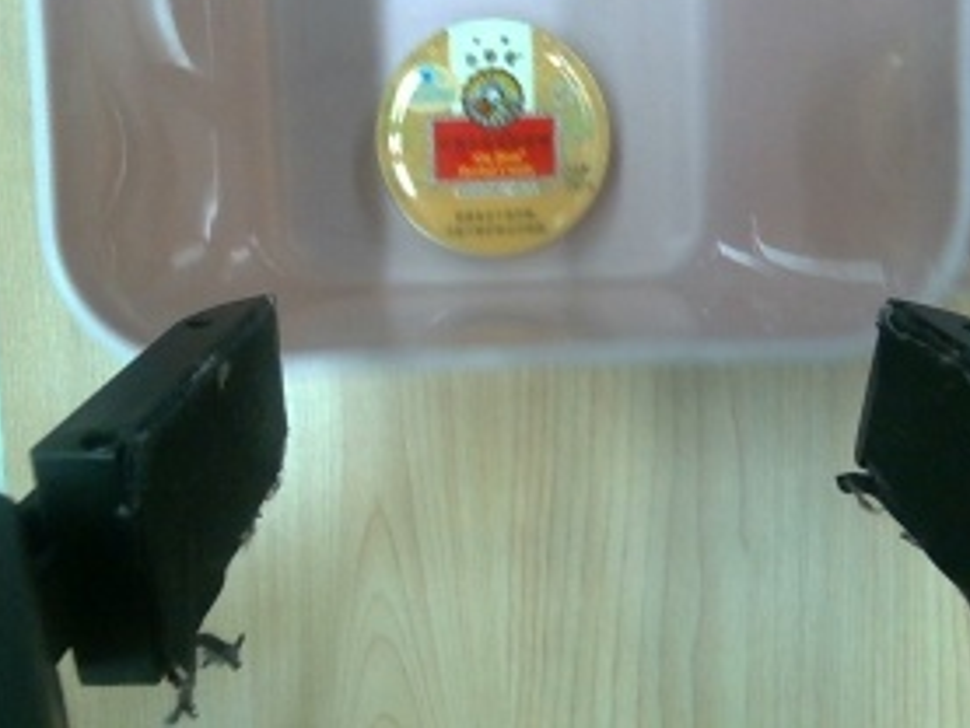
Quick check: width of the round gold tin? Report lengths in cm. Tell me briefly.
Probably around 7.2 centimeters.
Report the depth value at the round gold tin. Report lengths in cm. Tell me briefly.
Roughly 24.1 centimeters from the viewpoint.
